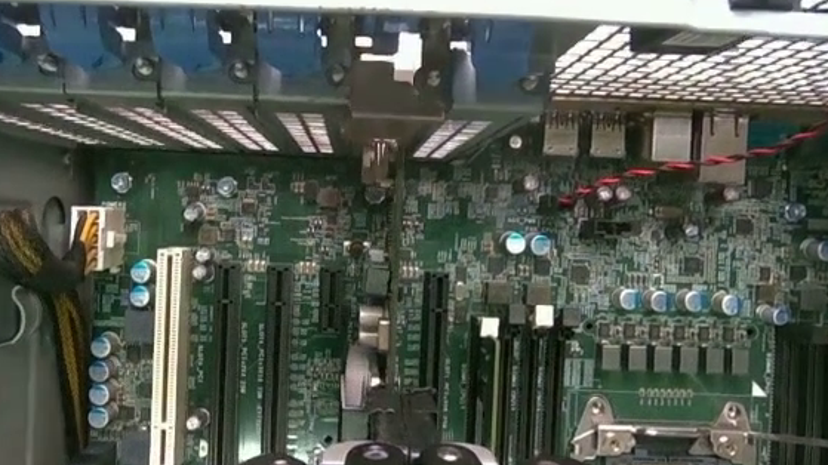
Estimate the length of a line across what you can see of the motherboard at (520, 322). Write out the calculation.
Real size ≈ 27.8 cm
Edge pixels: (94, 312), (799, 330)
Size in pixels = sqrt((799 - 94)^2 + (330 - 312)^2) = 705 px
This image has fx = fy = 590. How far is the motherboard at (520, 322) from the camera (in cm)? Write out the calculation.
Depth = focal length * real size / size in pixels = 590 * 27.8 / 705 = 23.3 cm
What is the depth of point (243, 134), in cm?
17.7
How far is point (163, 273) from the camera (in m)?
0.218
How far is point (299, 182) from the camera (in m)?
0.232
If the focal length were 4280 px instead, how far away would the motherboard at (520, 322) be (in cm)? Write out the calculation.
Depth = focal length * real size / size in pixels = 4280 * 27.8 / 705 = 168.8 cm
